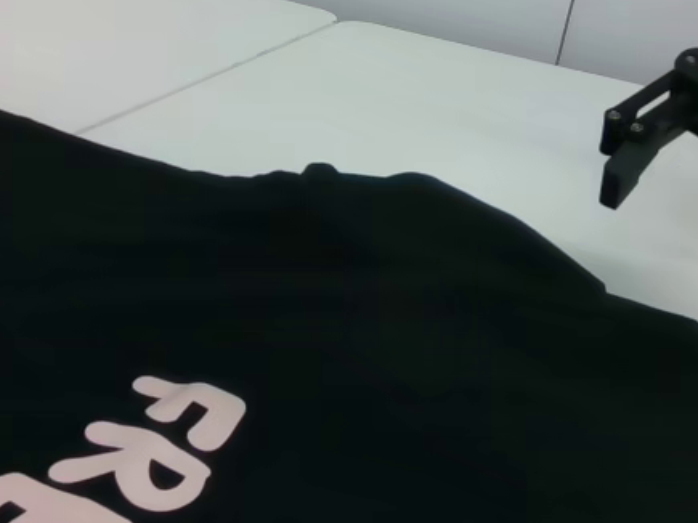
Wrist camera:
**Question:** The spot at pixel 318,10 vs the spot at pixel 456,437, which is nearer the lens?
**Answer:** the spot at pixel 456,437

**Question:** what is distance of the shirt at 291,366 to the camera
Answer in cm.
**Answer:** about 39.6 cm

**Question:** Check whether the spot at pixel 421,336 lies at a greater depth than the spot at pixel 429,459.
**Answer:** yep

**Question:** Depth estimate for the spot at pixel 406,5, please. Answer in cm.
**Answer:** about 92.4 cm

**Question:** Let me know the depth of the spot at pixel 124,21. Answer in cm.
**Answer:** about 80.5 cm

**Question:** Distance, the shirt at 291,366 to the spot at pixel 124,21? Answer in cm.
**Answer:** about 50.4 cm

